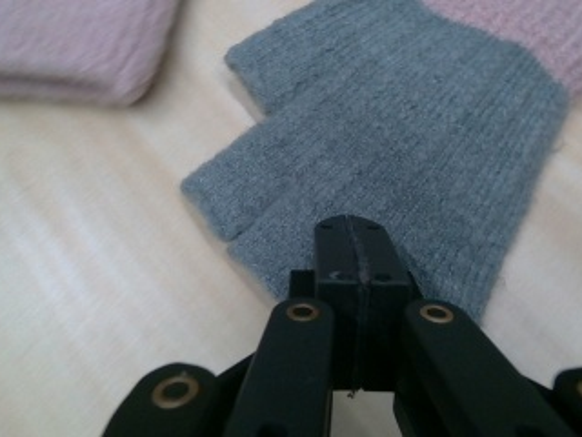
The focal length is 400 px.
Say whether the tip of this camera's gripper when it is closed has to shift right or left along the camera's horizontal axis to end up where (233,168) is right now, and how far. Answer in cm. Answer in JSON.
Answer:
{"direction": "left", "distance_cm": 3.0}

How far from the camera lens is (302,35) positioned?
13.2cm

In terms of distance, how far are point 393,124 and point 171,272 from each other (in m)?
0.079

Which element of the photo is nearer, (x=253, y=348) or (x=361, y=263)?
(x=361, y=263)

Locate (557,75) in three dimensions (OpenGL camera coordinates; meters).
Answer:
(0.086, 0.046, -0.123)

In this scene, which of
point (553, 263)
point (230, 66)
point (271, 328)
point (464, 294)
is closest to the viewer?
point (271, 328)

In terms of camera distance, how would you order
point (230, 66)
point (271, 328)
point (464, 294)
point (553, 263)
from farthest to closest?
point (230, 66)
point (553, 263)
point (464, 294)
point (271, 328)

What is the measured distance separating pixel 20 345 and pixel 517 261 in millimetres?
144

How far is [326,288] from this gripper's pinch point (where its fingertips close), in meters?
0.038

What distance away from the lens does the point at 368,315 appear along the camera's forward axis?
75mm

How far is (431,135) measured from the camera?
11.2 cm

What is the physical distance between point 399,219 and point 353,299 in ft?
0.113

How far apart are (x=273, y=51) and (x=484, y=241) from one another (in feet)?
0.284

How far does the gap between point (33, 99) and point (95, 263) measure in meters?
0.065

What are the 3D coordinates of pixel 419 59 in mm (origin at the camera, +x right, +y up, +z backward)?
(42, 52, -127)

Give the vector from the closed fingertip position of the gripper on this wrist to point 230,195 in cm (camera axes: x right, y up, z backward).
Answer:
(-3.0, 1.5, 0.3)

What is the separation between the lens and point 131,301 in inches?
4.55

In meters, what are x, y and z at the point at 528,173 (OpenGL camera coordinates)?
(0.067, 0.012, -0.108)

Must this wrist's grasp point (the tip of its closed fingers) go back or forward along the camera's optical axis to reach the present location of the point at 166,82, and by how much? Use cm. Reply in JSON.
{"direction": "forward", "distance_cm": 2.7}

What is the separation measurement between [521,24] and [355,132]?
74mm

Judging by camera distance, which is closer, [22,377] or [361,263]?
[361,263]

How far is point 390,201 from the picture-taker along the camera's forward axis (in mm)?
104

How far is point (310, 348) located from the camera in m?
0.061

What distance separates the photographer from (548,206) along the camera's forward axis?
0.119 metres

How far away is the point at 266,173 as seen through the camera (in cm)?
11.0

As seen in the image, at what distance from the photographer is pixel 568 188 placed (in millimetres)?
120

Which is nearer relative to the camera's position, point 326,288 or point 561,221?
point 326,288
